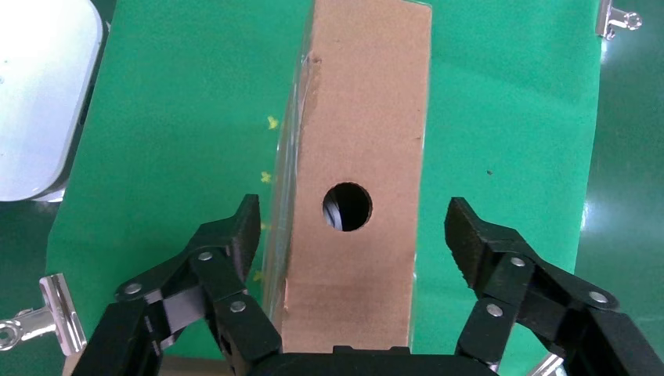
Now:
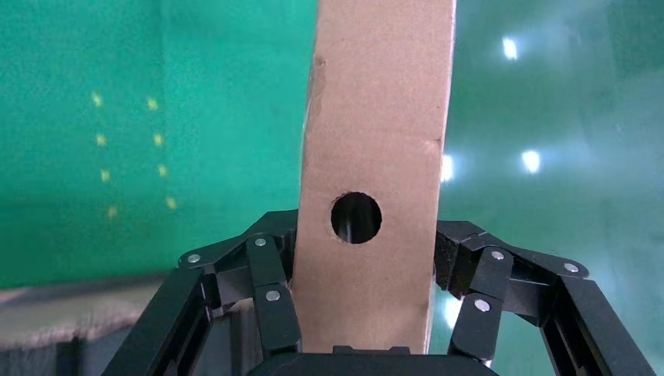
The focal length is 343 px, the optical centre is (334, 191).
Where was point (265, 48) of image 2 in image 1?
[491, 84]
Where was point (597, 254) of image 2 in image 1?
out of view
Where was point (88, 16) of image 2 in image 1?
[283, 17]
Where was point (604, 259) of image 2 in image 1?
out of view
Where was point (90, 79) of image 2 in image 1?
[267, 99]
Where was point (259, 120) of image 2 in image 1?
[462, 185]
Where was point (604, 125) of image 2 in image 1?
out of view
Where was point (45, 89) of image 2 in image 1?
[215, 106]
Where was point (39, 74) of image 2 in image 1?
[214, 86]
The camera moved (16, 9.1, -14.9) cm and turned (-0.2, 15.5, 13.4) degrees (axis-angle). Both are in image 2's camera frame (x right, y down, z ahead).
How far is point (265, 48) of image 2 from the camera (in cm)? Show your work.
Match in image 1: (491, 84)
Lens distortion: small
Without the rotation = (491, 84) rotated by (0.2, -15.5, -13.4) degrees = (363, 69)
Shift in x = 363 - 265 = 98 px
Pixels from centre = 363 - 334 = 29 px
Depth = (focal length · move right - pixels from centre · move ahead) / shift = (343 · 16 - 29 · (-14.9)) / 98 = (5488 - (-432.1)) / 98 = 5920.1 / 98 = 60.4 cm
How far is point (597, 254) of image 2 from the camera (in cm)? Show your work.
Match in image 1: out of view, so can't triangulate
Estimated depth ≈ 86.4 cm
